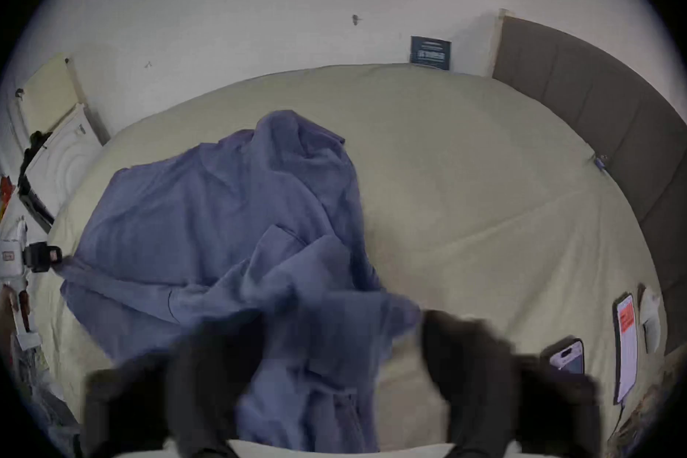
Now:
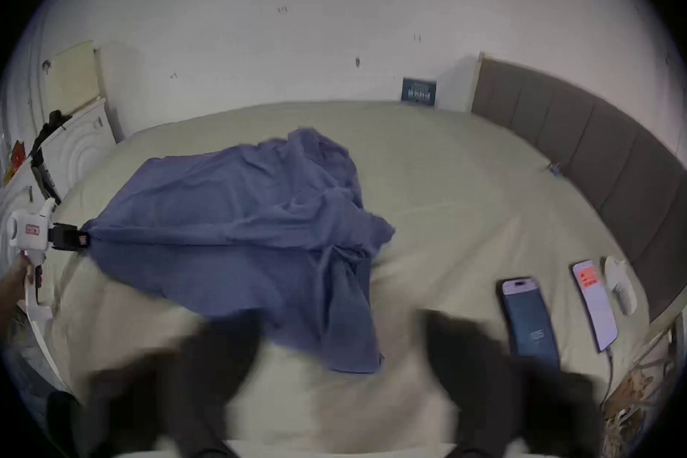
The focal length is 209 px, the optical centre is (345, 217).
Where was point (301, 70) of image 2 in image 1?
[288, 36]
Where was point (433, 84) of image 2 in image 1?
[447, 43]
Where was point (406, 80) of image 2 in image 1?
[415, 39]
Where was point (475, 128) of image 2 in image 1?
[504, 99]
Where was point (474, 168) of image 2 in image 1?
[517, 162]
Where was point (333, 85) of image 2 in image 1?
[328, 49]
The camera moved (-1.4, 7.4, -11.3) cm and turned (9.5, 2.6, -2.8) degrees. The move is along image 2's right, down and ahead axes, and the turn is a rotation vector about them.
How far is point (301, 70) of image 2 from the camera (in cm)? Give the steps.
In image 1: (288, 36)
Lens distortion: too large to triangulate
Depth ≈ 79.1 cm
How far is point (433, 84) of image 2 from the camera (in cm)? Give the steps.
In image 1: (447, 43)
Lens distortion: too large to triangulate
Depth ≈ 83.6 cm
